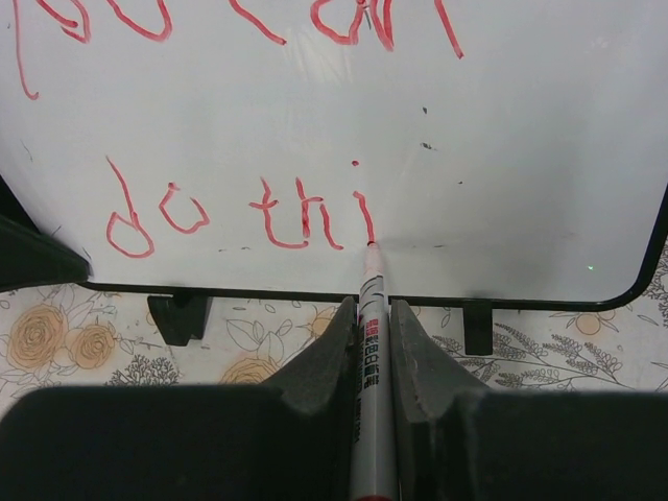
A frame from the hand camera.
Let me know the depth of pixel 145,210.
0.221 m
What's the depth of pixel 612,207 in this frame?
0.165 m
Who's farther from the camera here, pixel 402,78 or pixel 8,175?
pixel 8,175
